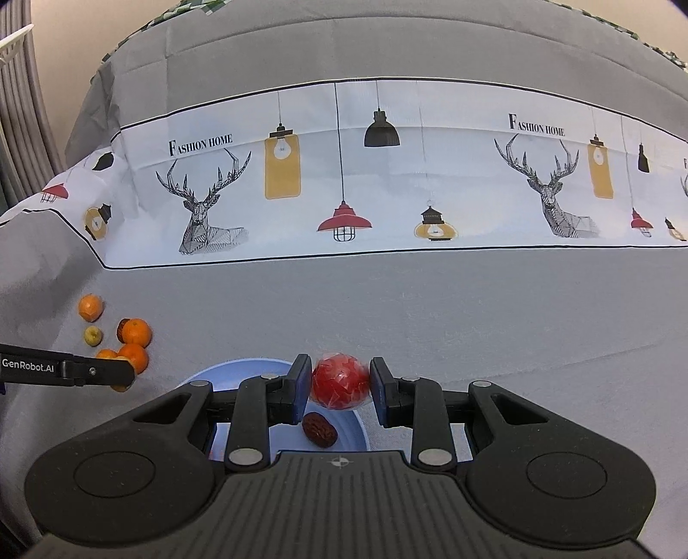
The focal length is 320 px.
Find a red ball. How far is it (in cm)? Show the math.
Position in the image: (339, 380)
Endpoints: (338, 410), (344, 354)
Apparent span = √((344 − 338)² + (410 − 354)²) = 56 px
True span ≈ 2.6 cm
Distance from the camera = focal length × true span ÷ apparent span = 320 × 2.6 ÷ 56 = 14.9 cm
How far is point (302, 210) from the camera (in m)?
0.501
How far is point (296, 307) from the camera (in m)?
0.376
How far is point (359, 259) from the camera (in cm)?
43.3
